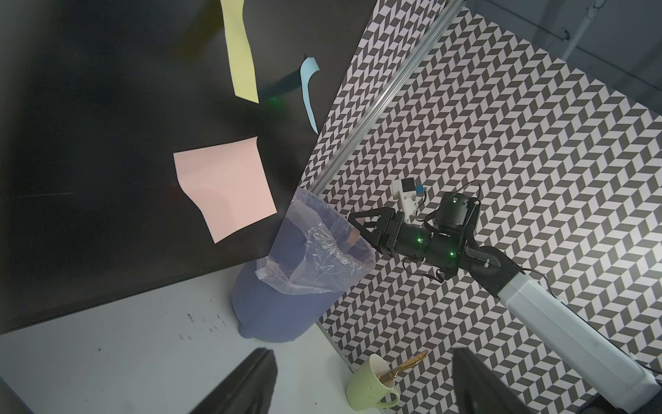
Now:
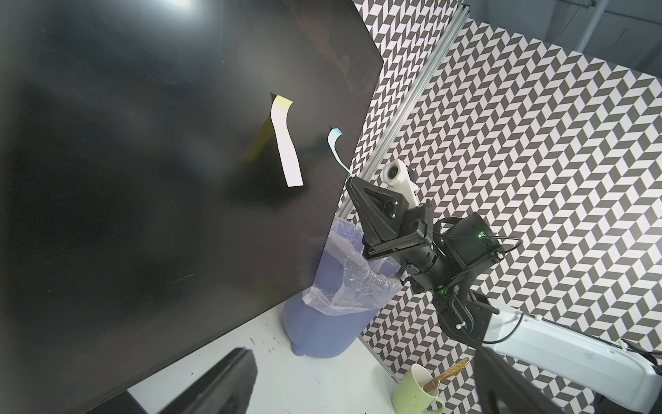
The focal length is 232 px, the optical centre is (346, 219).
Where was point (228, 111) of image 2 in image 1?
out of view
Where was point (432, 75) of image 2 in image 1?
[422, 59]
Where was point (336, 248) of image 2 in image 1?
[299, 218]
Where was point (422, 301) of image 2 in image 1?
[387, 292]
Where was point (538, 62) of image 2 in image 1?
[525, 64]
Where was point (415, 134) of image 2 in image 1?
[399, 118]
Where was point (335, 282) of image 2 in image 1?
[295, 257]
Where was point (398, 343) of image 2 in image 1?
[358, 332]
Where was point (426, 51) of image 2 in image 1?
[419, 31]
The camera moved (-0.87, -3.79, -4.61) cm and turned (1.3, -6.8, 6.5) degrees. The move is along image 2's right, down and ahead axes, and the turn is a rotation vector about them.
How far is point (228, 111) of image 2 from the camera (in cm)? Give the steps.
In image 1: out of view, so can't triangulate
Estimated depth ≈ 17.0 cm
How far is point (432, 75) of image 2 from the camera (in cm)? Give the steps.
In image 1: (422, 59)
Lens distortion: small, but non-square pixels can throw off triangulation
Estimated depth ≈ 70.2 cm
